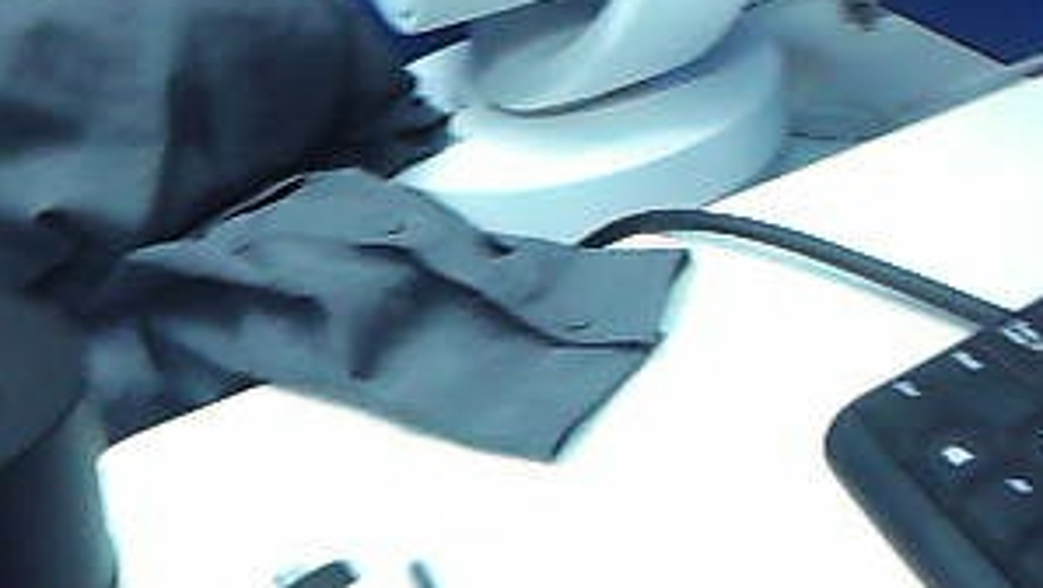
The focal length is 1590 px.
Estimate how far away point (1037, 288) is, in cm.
51.8
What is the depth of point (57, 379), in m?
0.259
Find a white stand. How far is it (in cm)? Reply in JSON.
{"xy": [698, 131], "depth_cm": 66.6}
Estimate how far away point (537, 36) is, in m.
0.700
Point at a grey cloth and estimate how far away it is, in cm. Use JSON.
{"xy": [99, 138], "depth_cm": 57.9}
